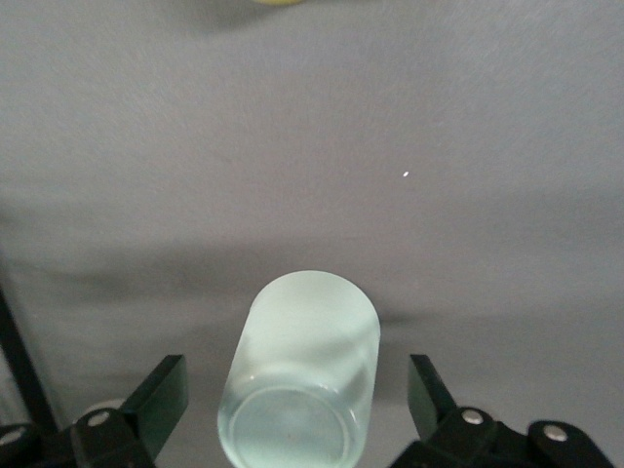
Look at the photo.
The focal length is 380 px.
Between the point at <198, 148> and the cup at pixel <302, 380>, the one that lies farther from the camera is the point at <198, 148>.
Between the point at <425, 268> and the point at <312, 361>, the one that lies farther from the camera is the point at <425, 268>.
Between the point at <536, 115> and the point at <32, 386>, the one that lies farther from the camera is the point at <32, 386>.
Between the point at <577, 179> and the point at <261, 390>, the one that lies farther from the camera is the point at <577, 179>.
